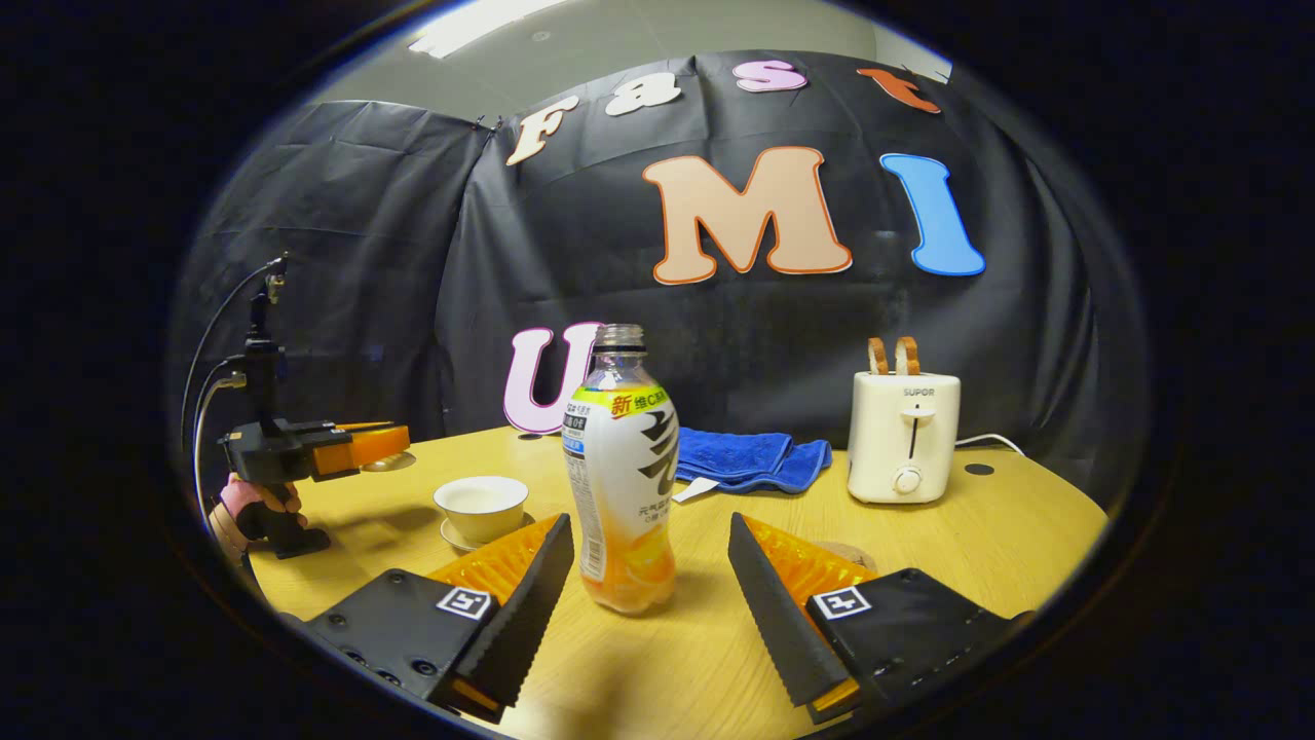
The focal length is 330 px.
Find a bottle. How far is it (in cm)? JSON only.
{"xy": [618, 428], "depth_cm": 16.3}
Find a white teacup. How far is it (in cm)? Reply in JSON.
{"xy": [481, 502], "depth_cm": 27.4}
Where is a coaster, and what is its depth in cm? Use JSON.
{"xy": [454, 538], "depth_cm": 23.3}
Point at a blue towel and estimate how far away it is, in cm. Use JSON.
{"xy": [723, 453], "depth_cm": 56.7}
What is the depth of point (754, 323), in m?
0.649
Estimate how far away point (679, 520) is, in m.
0.369
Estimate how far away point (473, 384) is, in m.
0.966
